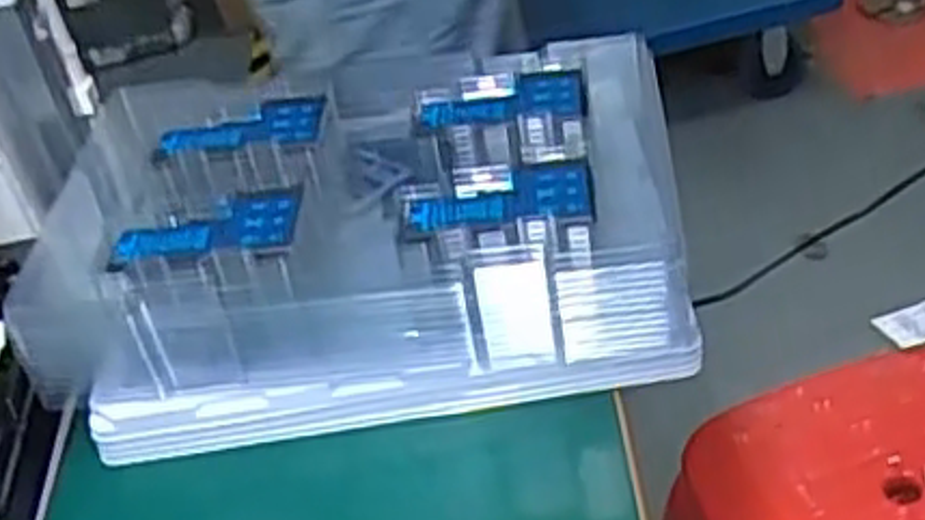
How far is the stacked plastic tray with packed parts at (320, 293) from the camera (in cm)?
70.1
